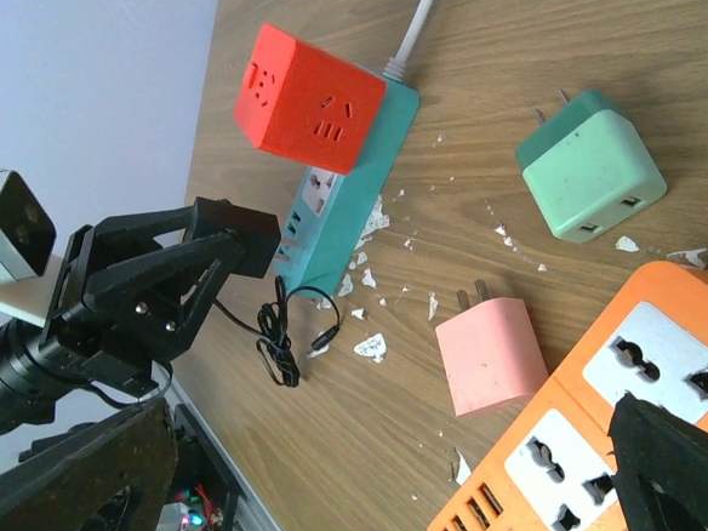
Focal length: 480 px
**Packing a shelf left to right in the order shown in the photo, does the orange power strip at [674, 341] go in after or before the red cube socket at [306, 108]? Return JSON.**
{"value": "after"}

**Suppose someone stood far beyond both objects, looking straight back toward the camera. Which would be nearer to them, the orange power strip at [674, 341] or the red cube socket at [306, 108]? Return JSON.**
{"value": "the red cube socket"}

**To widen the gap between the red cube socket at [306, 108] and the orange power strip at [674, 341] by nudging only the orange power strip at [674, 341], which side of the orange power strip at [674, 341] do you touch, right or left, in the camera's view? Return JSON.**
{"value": "left"}

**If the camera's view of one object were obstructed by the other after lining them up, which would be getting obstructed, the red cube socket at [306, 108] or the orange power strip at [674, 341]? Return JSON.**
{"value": "the red cube socket"}

